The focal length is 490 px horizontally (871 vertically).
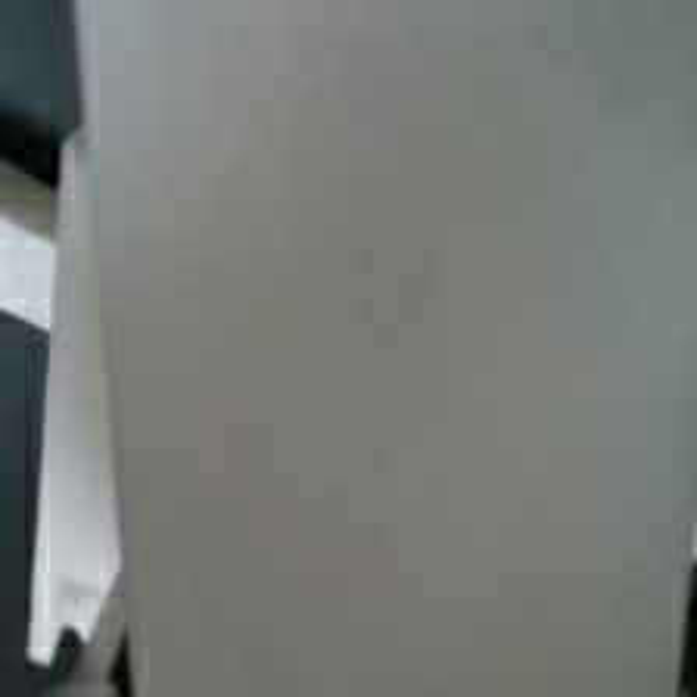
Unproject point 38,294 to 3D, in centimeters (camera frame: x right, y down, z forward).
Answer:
(-12.0, -1.1, 18.9)

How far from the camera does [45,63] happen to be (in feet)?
0.626

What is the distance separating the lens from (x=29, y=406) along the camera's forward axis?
0.713ft

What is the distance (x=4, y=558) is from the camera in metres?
0.233

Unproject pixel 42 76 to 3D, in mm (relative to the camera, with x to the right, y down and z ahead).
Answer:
(-121, -58, 192)

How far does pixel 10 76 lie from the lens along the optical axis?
7.51 inches

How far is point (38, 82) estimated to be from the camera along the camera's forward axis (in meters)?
0.192

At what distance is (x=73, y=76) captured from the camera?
0.193m

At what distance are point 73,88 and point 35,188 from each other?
0.026 metres

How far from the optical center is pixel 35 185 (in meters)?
0.193

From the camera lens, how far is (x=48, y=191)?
0.194 m

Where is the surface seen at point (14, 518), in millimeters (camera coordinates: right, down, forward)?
(-158, 46, 229)

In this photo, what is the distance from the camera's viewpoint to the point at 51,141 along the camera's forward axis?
7.76 inches
